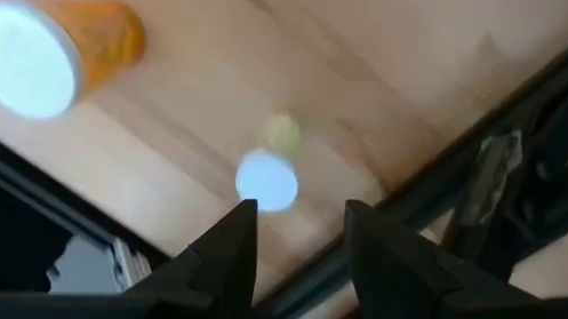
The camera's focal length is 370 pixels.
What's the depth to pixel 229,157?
21.8 centimeters, roughly.
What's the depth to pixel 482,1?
16.8 centimeters, roughly.
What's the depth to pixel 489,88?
18.7 centimeters, roughly.
